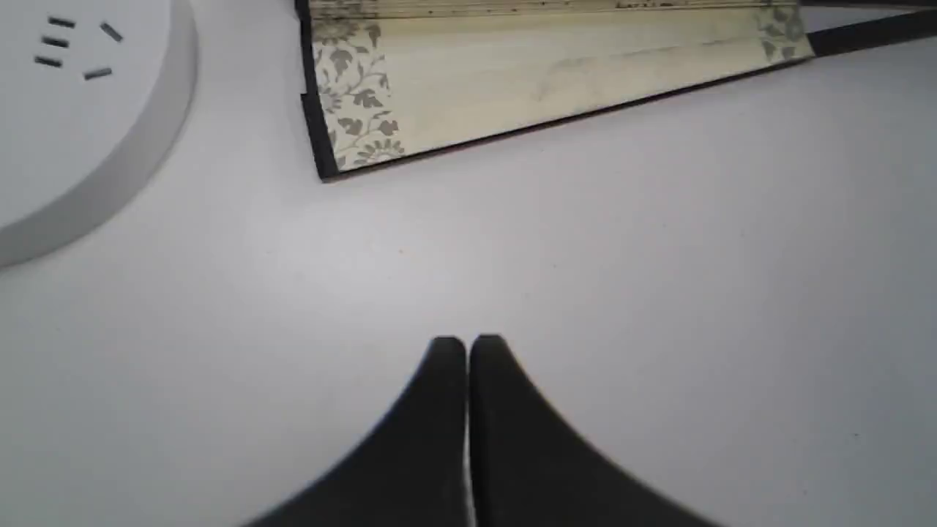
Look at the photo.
I want to know the distance between the gripper fingertips and the white power strip at x=99, y=55. -> 0.154 m
